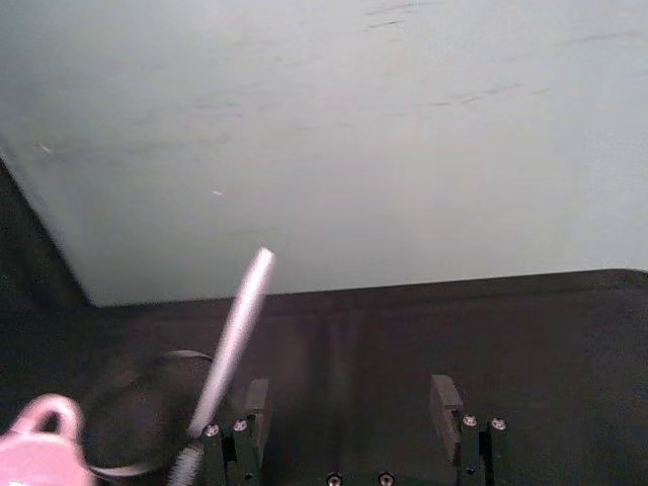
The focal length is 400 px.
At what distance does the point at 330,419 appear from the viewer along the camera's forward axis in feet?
1.082

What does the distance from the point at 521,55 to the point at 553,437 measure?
540mm

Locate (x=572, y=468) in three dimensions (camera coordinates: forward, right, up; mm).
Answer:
(269, 170, -153)

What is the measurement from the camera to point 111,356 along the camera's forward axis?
1.469 ft

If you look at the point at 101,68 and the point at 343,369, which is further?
the point at 101,68

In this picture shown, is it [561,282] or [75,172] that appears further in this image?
[75,172]

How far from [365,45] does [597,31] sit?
33.3 cm

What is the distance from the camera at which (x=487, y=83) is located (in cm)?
62.0

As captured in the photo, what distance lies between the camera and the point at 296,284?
86.2 cm

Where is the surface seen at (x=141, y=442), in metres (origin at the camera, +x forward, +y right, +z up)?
(0.265, -0.122, -0.134)

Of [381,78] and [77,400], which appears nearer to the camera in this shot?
[77,400]

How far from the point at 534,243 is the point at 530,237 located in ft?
0.053

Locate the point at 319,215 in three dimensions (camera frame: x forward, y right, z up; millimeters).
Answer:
(771, -7, 55)

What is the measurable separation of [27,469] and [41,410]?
0.039 meters

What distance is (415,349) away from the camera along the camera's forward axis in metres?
0.376

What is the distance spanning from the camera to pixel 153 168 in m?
0.769

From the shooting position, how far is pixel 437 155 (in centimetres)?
68.5

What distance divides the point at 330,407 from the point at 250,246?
0.530 meters

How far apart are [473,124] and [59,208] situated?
84.3 cm

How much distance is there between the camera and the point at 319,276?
0.845 meters

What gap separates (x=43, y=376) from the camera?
1.448 feet

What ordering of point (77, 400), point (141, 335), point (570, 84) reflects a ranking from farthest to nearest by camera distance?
point (570, 84) → point (141, 335) → point (77, 400)

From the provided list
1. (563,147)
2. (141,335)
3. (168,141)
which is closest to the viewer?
(141,335)
